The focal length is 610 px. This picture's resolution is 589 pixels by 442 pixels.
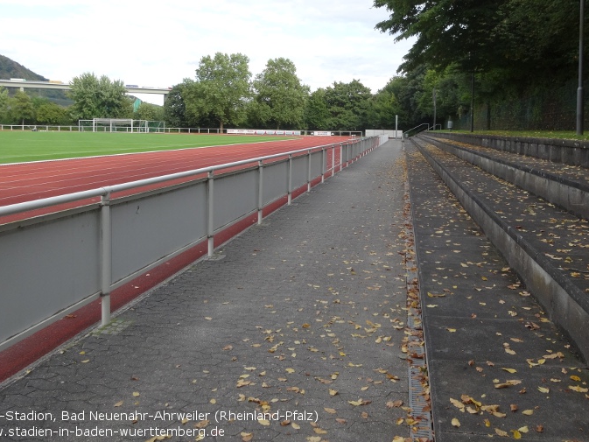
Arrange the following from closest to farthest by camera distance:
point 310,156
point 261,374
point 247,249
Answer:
point 261,374
point 247,249
point 310,156

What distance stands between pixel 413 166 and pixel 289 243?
56.6 ft

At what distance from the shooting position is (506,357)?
430cm

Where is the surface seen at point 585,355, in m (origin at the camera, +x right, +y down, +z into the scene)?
(1.99, 0.92, 4.04)

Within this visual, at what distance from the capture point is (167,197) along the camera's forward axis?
7.30 meters

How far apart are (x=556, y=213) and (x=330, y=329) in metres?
4.58

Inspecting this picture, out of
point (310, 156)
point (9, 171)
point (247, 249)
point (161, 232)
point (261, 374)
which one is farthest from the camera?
point (9, 171)

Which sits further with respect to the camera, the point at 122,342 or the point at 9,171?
the point at 9,171

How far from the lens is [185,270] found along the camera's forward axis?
26.3 ft

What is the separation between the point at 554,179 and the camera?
30.6ft

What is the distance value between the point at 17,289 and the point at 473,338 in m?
3.46

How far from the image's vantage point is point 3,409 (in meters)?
4.02

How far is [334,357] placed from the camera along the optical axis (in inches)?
194

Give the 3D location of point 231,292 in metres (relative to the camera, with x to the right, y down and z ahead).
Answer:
(-0.71, 0.81, 6.91)

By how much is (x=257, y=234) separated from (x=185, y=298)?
14.0 feet

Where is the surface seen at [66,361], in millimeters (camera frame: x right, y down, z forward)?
(-1788, 1103, 4861)

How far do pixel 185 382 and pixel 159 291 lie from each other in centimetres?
265

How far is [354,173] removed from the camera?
2506 cm

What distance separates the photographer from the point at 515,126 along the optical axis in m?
41.7

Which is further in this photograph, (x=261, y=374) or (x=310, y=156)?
(x=310, y=156)

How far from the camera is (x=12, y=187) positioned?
57.8 ft

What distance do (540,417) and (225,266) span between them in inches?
214

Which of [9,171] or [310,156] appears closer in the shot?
[310,156]
